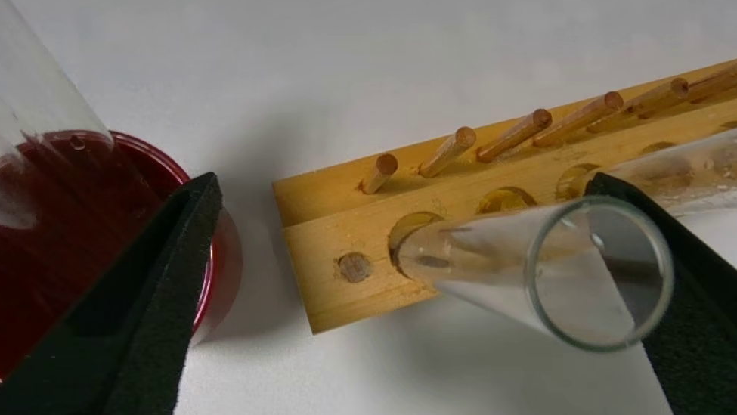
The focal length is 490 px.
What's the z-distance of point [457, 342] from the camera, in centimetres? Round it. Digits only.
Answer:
24
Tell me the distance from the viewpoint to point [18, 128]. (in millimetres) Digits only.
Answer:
124
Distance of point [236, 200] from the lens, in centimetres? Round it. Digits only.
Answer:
24
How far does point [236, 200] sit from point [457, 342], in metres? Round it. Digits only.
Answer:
0.13
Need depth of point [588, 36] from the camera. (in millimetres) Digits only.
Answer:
271
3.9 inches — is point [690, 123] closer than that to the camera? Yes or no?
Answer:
no
